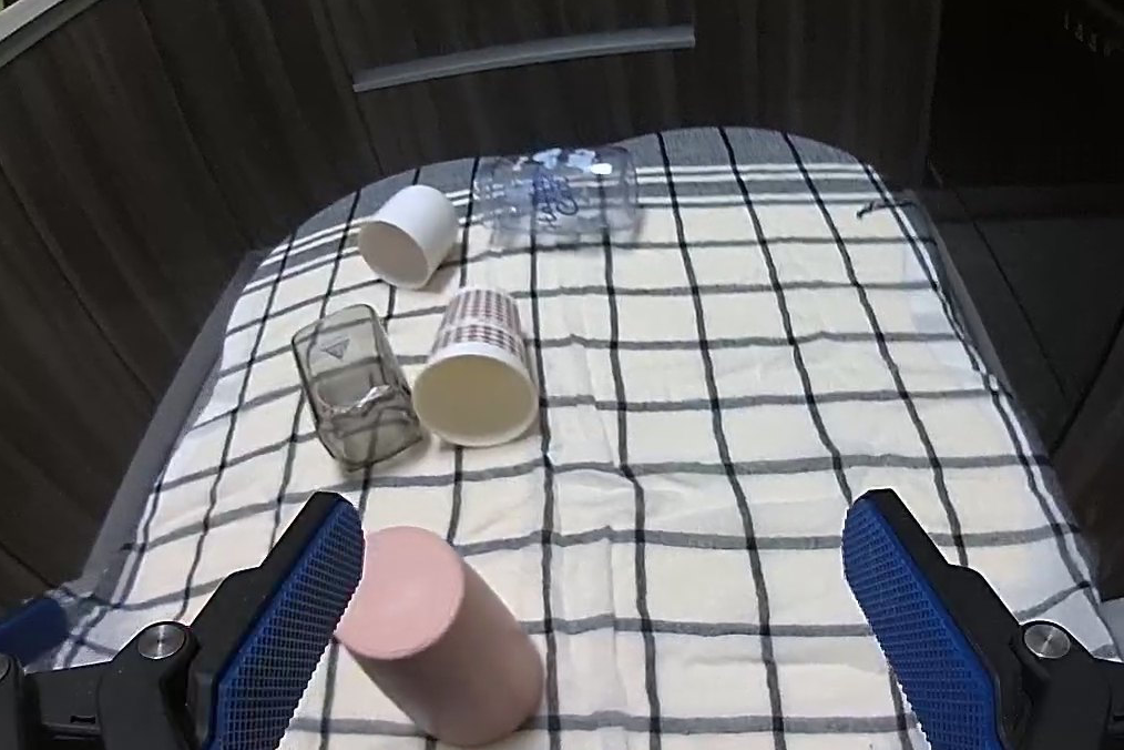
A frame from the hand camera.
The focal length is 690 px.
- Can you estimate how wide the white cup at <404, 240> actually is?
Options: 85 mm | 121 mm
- 85 mm
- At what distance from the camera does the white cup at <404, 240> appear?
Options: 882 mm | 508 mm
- 508 mm
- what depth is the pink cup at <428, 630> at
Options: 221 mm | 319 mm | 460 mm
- 221 mm
